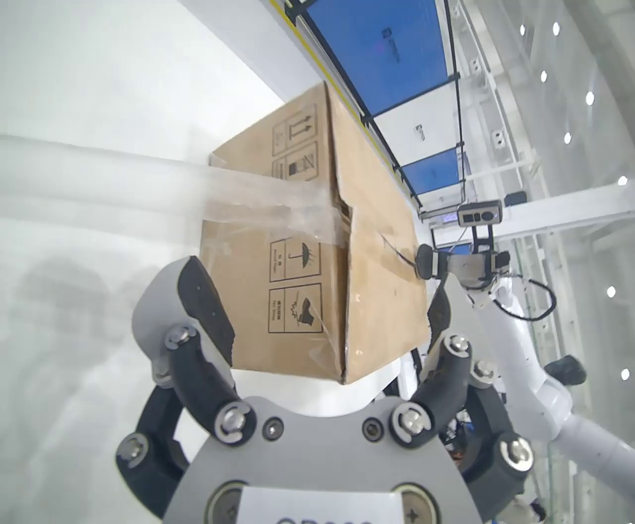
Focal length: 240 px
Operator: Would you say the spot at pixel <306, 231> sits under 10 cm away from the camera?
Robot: No.
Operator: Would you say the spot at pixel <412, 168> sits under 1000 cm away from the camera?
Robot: Yes.
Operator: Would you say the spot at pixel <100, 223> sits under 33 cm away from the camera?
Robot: Yes.
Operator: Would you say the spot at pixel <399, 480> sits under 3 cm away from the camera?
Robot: No.
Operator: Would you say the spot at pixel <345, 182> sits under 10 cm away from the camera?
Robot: No.
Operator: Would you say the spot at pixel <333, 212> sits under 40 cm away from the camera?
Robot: Yes.
